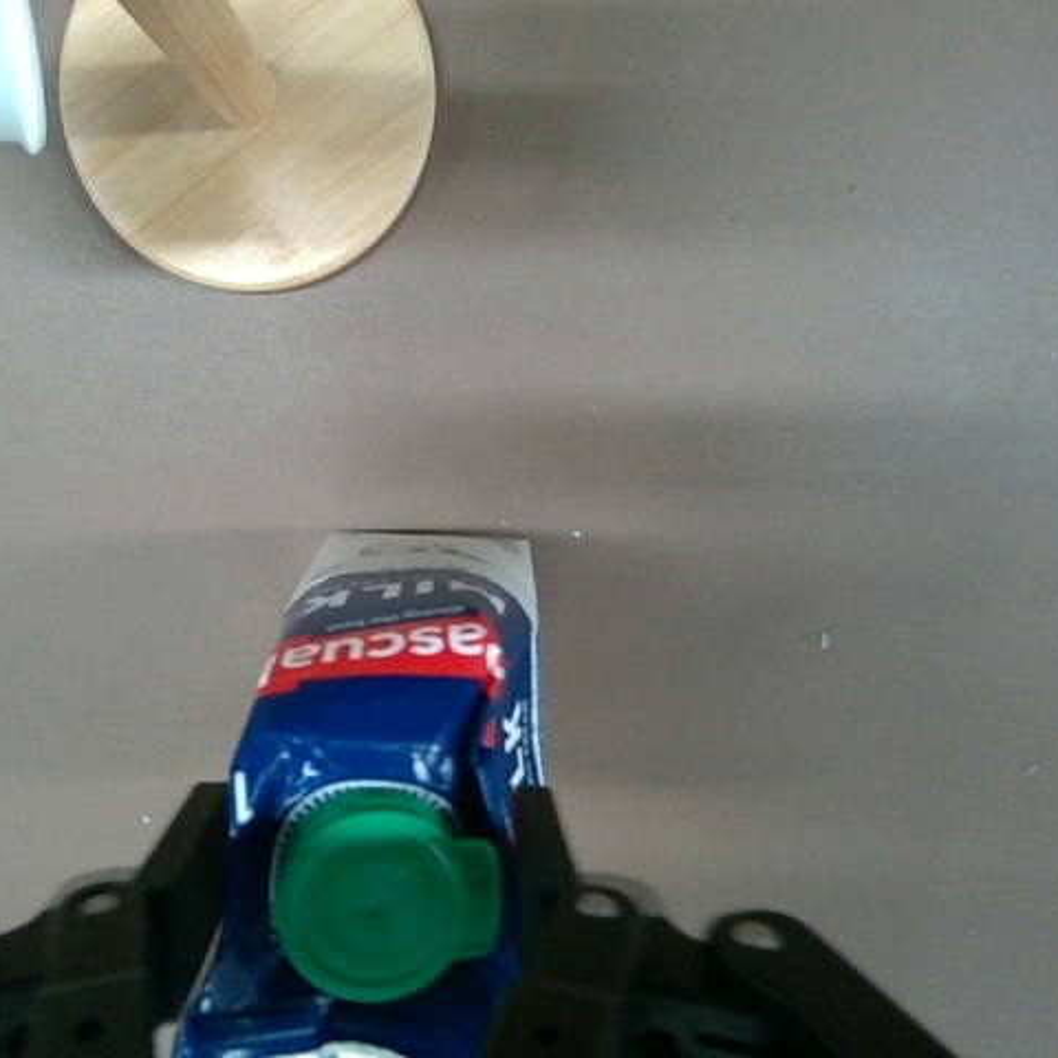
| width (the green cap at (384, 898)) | 3.6 cm |
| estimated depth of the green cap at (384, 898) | 13.2 cm |
